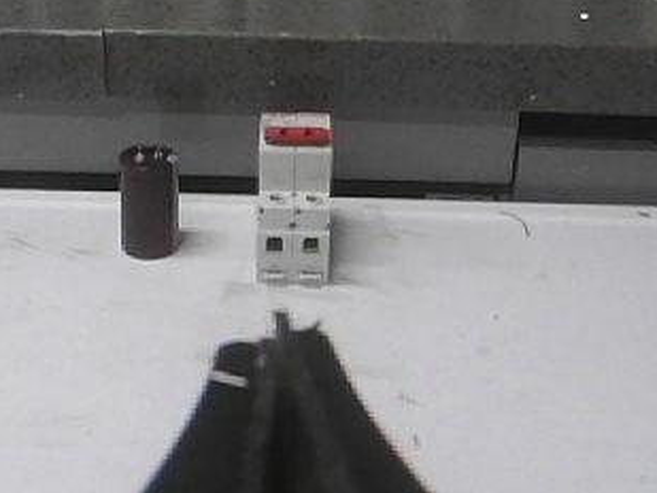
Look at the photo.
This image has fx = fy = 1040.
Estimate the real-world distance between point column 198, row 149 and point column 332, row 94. 0.085 metres
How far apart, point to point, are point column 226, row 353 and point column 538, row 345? 0.384 metres
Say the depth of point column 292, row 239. 0.498 metres
